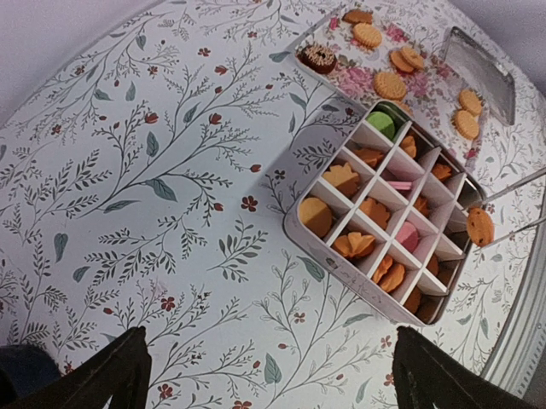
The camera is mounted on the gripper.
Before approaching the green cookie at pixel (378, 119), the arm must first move 4.7 in to the right and 1.5 in up.
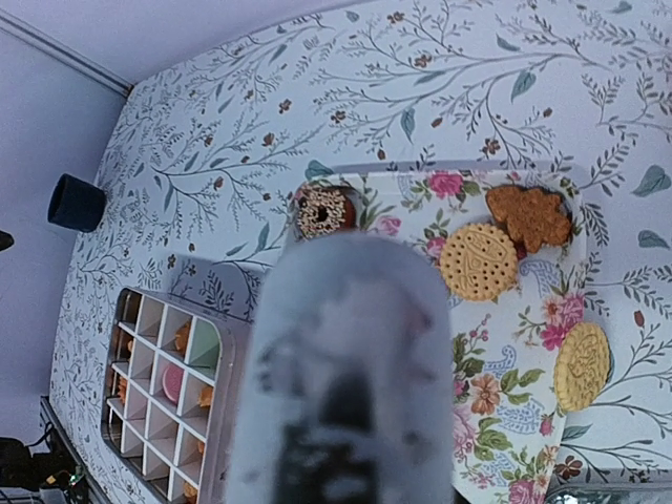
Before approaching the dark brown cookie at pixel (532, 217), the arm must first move 4.5 in to the right and 0.9 in up.
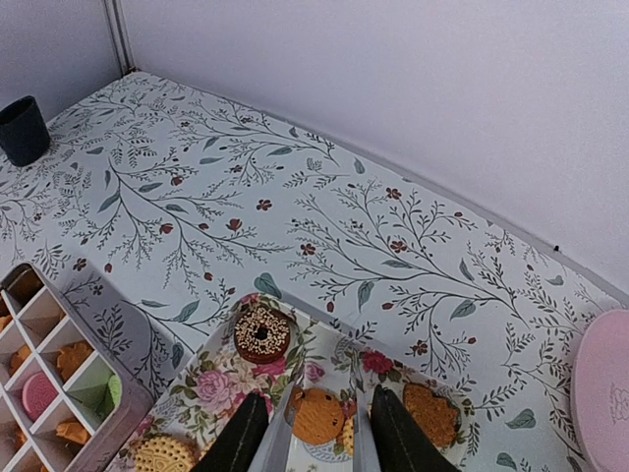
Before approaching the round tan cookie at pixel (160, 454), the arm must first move 4.3 in to the left and 5.2 in down.
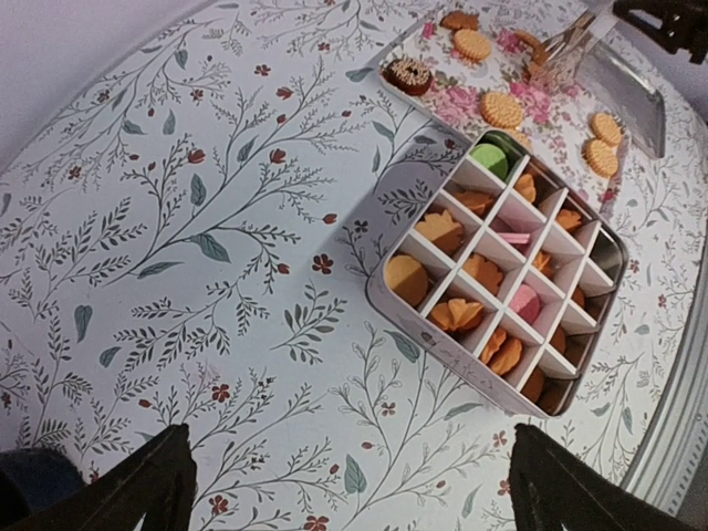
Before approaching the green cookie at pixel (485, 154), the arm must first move 4.7 in to the right and 1.5 in up.
